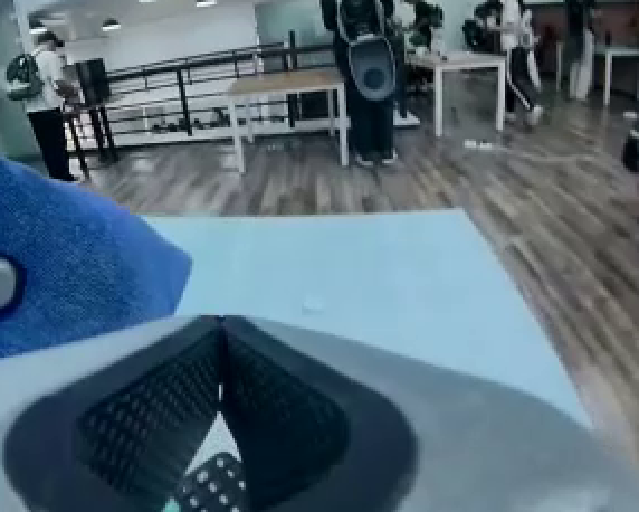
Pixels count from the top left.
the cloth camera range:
0.13 m
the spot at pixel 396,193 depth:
2.42 m
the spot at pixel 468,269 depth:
0.59 m
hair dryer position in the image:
not in the image
